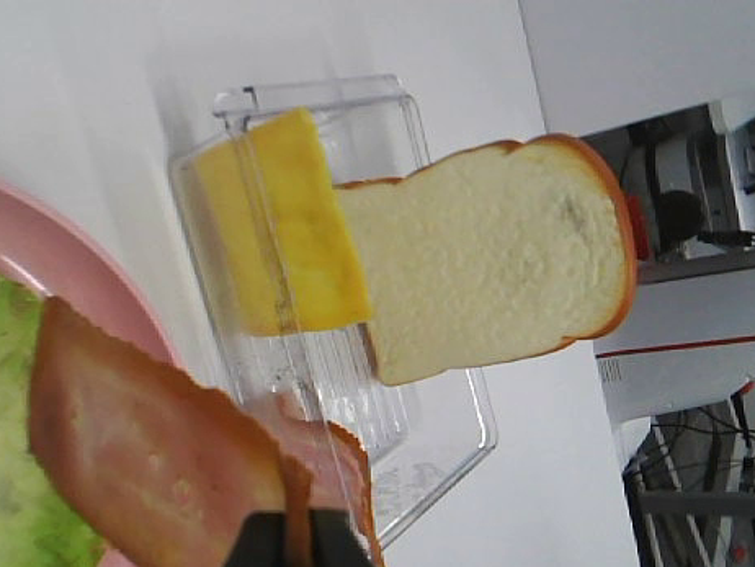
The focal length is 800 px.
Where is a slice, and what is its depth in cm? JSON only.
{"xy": [497, 252], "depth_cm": 37.6}
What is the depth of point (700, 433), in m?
3.591
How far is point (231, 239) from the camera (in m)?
0.329
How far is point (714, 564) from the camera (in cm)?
346.9
